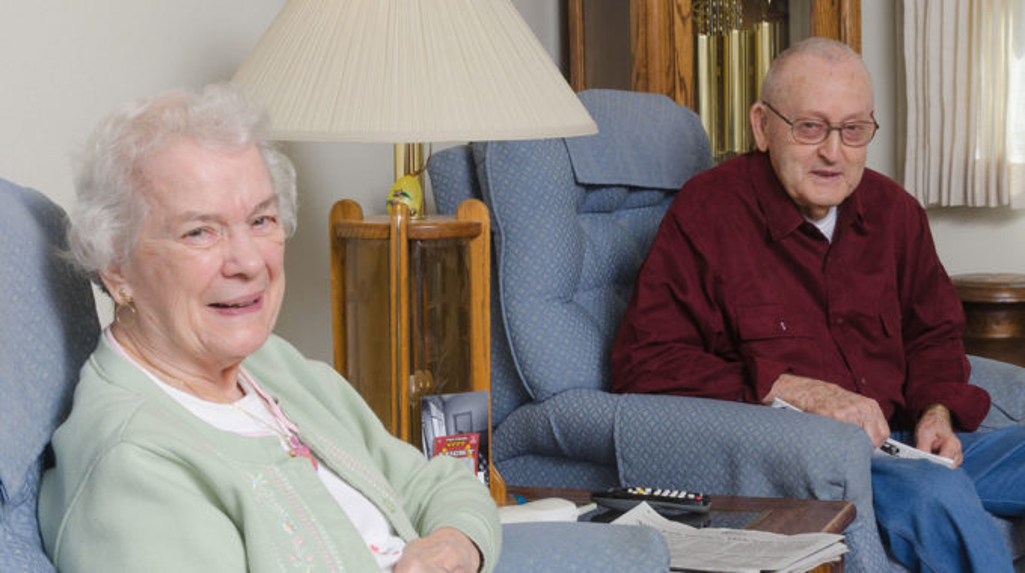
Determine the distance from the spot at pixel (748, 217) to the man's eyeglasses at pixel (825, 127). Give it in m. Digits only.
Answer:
0.18
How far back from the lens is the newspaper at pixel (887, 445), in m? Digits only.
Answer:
2.55
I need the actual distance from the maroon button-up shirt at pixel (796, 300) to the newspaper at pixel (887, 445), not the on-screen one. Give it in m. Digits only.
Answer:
0.30
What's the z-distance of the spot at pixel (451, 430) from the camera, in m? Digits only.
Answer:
2.32
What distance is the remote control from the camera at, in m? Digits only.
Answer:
2.30
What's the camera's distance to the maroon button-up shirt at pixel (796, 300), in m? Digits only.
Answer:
2.76
